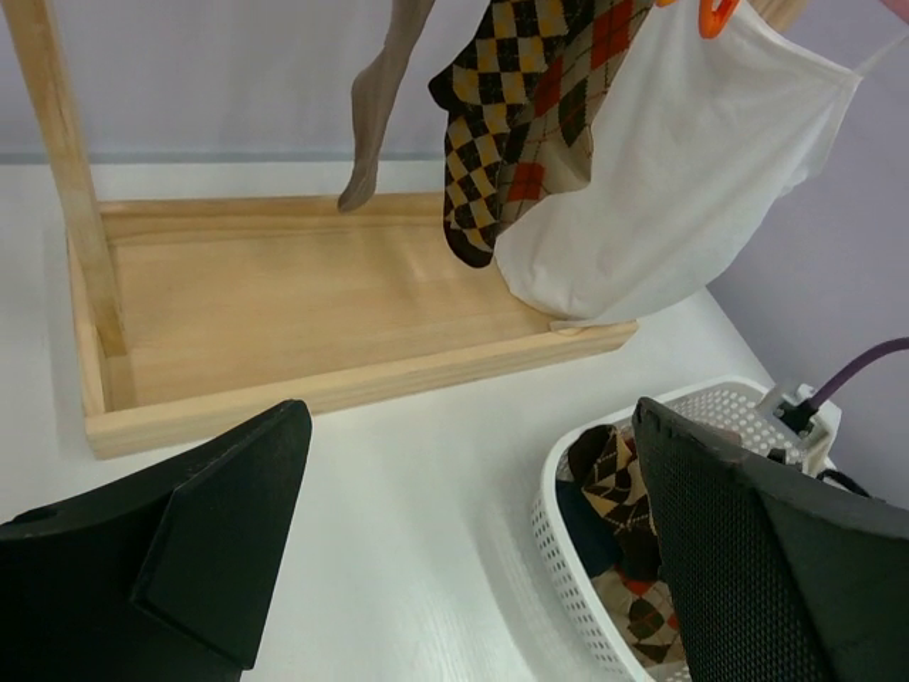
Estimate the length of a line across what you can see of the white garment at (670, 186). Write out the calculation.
Physical size ~ 32.9 cm
Edges: (577, 326), (774, 32)
Size in the image = sqrt((774 - 577)**2 + (326 - 32)**2) = 354 px
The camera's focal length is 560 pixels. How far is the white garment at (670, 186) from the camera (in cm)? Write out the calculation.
Distance = focal length * physical size / size in the image = 560 * 32.9 / 354 = 52.0 cm
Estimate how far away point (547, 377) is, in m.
0.644
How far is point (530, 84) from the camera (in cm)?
39.8
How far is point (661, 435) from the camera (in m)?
0.128
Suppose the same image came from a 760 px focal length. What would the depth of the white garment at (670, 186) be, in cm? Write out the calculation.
Distance = focal length * physical size / size in the image = 760 * 32.9 / 354 = 70.6 cm
